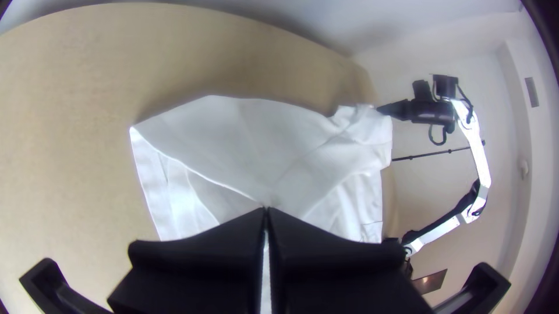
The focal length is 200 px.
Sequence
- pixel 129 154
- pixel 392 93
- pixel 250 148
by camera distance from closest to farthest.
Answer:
pixel 129 154
pixel 250 148
pixel 392 93

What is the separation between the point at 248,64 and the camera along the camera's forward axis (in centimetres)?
29.0

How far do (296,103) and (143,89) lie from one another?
9.97 inches

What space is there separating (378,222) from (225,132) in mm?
446

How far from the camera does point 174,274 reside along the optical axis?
40mm

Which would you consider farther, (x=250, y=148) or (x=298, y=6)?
(x=298, y=6)

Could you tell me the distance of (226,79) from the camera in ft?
0.84

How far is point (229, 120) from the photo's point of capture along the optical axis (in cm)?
23.8

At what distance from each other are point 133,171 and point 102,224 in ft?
0.21

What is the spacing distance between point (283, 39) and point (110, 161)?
380 mm

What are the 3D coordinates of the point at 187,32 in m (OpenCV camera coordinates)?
(-0.108, -0.180, 0.224)

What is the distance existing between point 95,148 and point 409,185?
6.010 ft

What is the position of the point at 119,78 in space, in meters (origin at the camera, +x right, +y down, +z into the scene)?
(-0.160, -0.090, 0.163)

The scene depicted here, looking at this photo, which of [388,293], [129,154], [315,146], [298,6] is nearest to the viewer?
[388,293]

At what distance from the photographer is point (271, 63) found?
32.5cm

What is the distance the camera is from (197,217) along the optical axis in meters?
0.19

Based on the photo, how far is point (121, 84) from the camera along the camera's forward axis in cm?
16.6

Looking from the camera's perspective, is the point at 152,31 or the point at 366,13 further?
the point at 366,13

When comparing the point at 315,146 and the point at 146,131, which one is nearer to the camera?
the point at 146,131

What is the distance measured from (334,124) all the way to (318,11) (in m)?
0.48

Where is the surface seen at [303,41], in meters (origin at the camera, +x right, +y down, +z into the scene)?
(0.090, -0.286, 0.414)

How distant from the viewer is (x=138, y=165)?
0.17 meters

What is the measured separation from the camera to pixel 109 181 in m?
0.15
